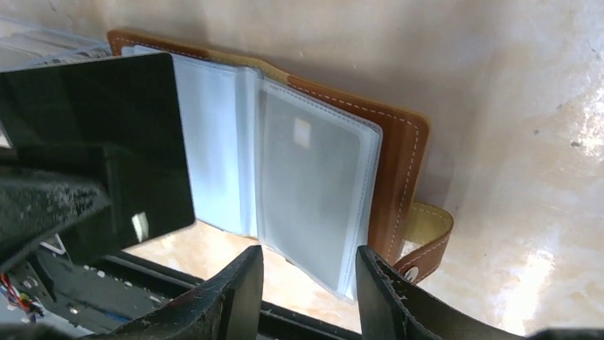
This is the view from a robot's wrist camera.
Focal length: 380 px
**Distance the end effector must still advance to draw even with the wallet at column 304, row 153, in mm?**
Still 33 millimeters.

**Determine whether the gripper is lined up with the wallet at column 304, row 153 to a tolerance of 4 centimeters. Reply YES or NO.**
YES

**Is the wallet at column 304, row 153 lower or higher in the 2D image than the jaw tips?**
The wallet at column 304, row 153 is higher in the 2D image.

